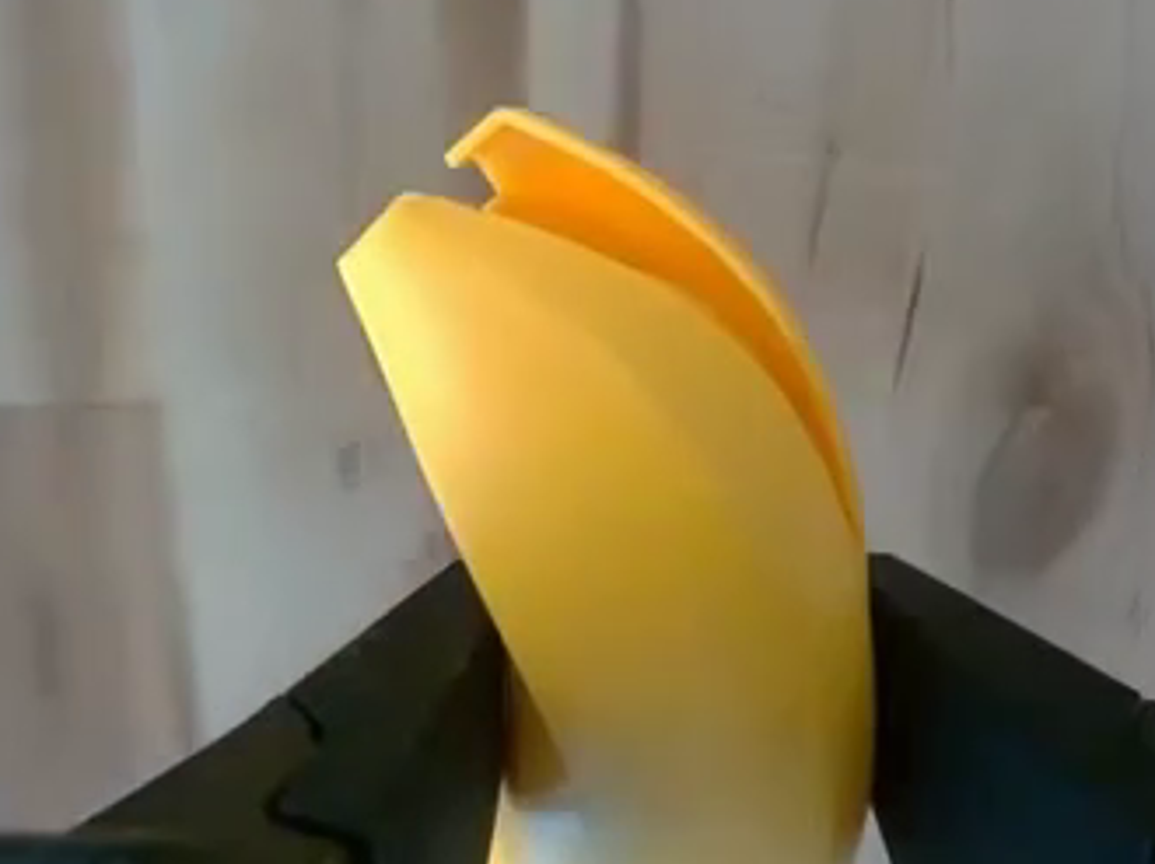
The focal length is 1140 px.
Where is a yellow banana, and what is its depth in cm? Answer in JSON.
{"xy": [603, 376], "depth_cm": 8.4}
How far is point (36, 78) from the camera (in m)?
0.117
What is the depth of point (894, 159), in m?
0.123
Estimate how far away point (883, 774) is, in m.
0.094
